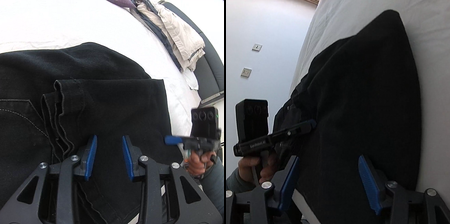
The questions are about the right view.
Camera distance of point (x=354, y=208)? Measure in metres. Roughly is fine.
0.12 metres
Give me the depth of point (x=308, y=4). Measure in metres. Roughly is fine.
2.06 metres
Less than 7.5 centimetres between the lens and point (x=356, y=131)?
No
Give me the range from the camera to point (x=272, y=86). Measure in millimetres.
1304 millimetres
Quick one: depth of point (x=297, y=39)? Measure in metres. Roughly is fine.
1.65 metres
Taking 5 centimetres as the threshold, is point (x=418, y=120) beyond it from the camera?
Yes
